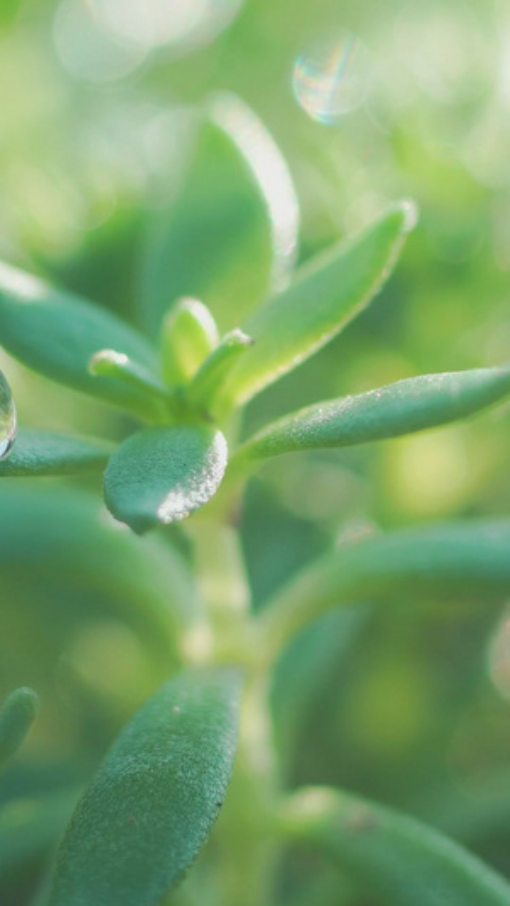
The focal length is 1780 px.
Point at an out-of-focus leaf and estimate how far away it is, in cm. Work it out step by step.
Pixel: (223, 221)
Endpoints: (153, 334), (257, 119)
Apparent size = √((257 − 153)² + (334 − 119)²) = 239 px
True size ≈ 1.3 cm
Distance = focal length × true size ÷ apparent size = 1780 × 1.3 ÷ 239 = 9.7 cm
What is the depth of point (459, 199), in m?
0.114
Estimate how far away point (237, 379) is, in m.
0.088
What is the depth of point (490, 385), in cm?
7.6
